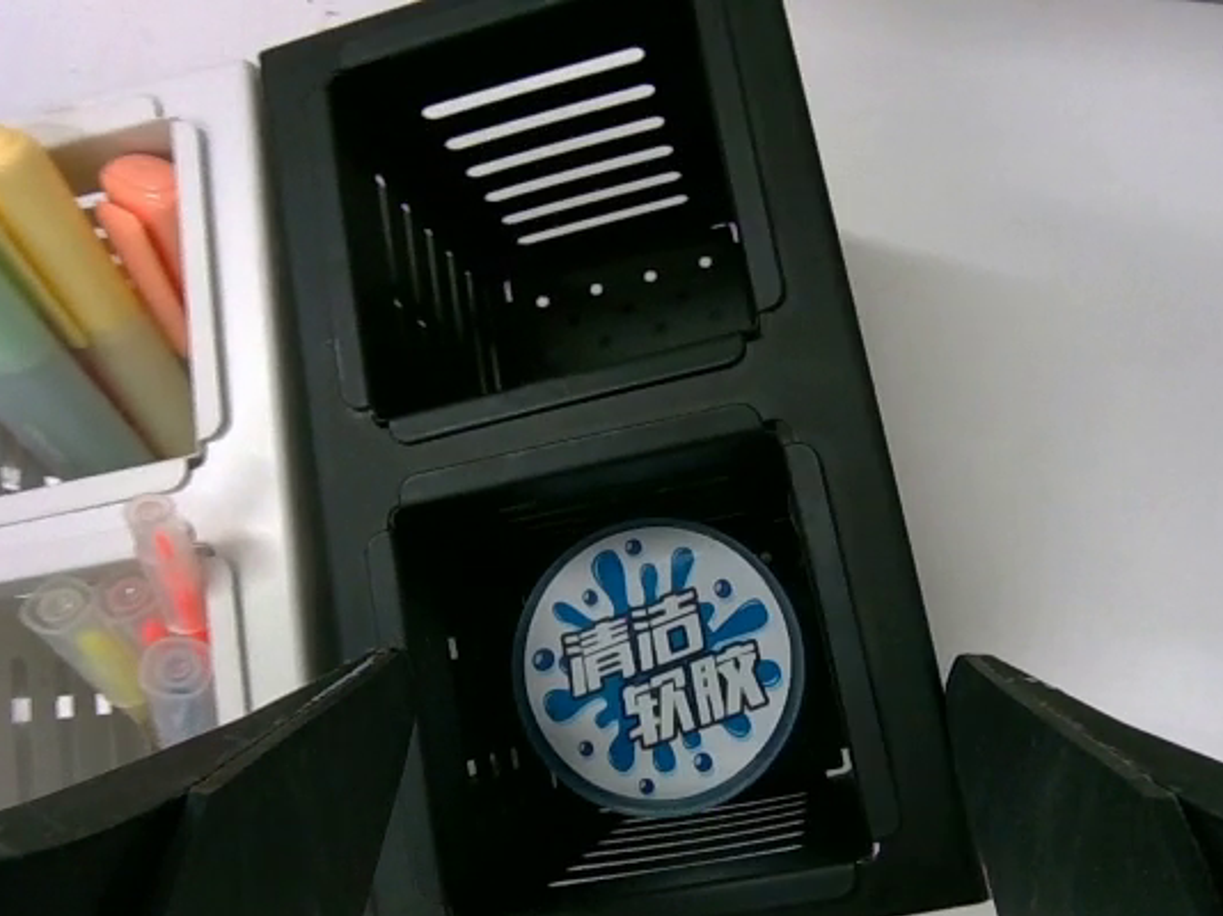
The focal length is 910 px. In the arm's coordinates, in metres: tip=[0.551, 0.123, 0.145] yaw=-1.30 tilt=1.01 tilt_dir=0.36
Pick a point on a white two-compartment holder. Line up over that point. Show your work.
White two-compartment holder: pixel (33, 733)
Spot straight below the gripper: (702, 673)
Error right in the picture ≈ -0.160 m
Error up in the picture ≈ -0.014 m
Picture right, in the arm's axes = (cos(yaw), sin(yaw)) = (cos(-1.30), sin(-1.30)) = (0.267, -0.964)
Picture up, in the arm's axes = (-sin(yaw), cos(yaw)) = (0.964, 0.267)
Move = error right × picture right + error up × picture up = -0.160 × (0.267, -0.964) + (-0.014) × (0.964, 0.267) = (-0.056, 0.151) m
Goal = tip + move = (0.551, 0.123) + (-0.056, 0.151) = (0.495, 0.274) m
Distance to move = √((-0.056)² + 0.151²) = 0.161 m
Already lined up (within 0.02 m)? 0.161 ≥ 0.02, so no
